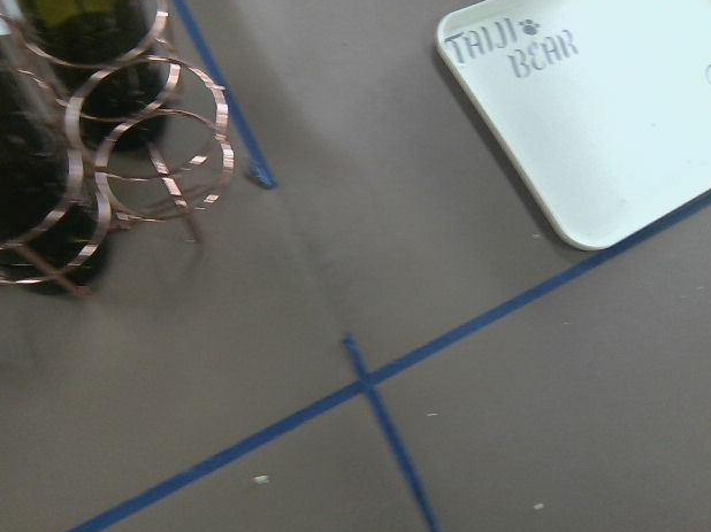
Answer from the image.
From the camera's viewpoint, the closer of the spot at pixel (54, 513) and the spot at pixel (328, 141) is the spot at pixel (54, 513).
The distance between the lens and the spot at pixel (123, 504) is 367 mm.
Along the optical axis, the spot at pixel (319, 13) is offset behind the spot at pixel (710, 372) by 86 mm.
The camera is separated from the spot at pixel (709, 52) by 558 mm.
The spot at pixel (54, 513) and the spot at pixel (146, 139) sit about 294 mm from each other.
The spot at pixel (146, 139) has a depth from the camera of 460 mm.
A straight line from the spot at pixel (319, 13) to the spot at pixel (709, 52) would be 409 mm long.
